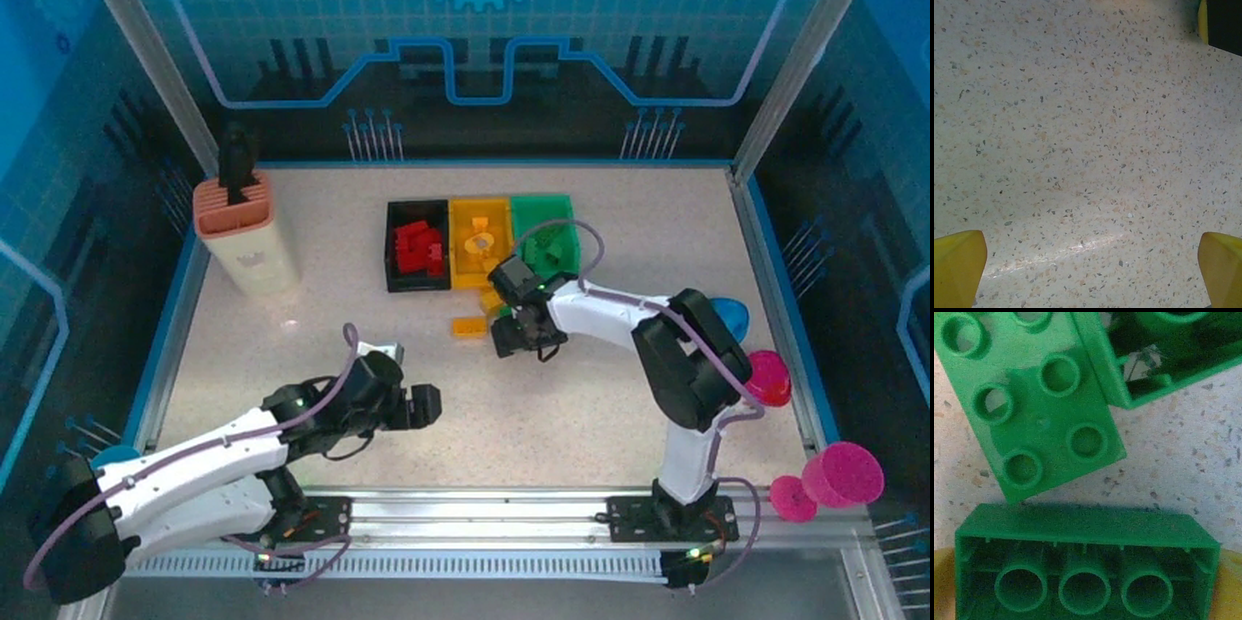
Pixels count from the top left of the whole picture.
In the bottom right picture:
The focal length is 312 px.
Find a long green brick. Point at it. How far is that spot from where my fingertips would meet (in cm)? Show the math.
Where the fingertips would meet: pixel (1078, 564), depth ≈ 9.3 cm
Long green brick: pixel (1085, 533), depth ≈ 7.7 cm
Ahead = object depth - fingertip depth = 7.7 - 9.3 = -1.6 cm
Right of the fingertips ≈ 0.1 cm
Down from the fingertips ≈ -1.4 cm
Total distance = √(ahead² + right² + down²) = √((-1.6)² + 0.1² + (-1.4)²) = 2.1 cm
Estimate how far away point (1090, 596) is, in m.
0.081
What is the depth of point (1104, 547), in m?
0.091
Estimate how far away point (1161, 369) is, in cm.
8.5
